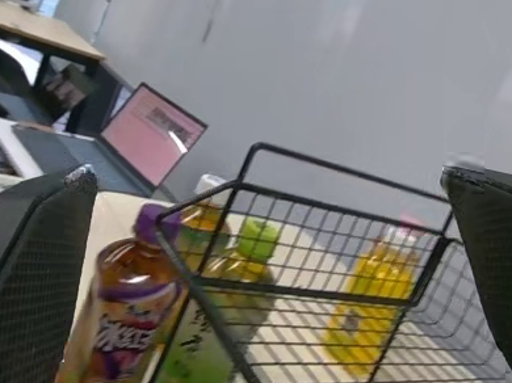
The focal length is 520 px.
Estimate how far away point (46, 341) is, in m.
0.075
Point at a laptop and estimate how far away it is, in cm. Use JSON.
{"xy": [125, 164], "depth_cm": 125.0}
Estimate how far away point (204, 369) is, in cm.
36.6
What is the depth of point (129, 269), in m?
0.321
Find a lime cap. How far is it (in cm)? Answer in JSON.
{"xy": [256, 236], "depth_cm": 37.1}
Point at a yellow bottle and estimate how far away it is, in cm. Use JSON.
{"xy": [356, 335], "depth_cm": 52.2}
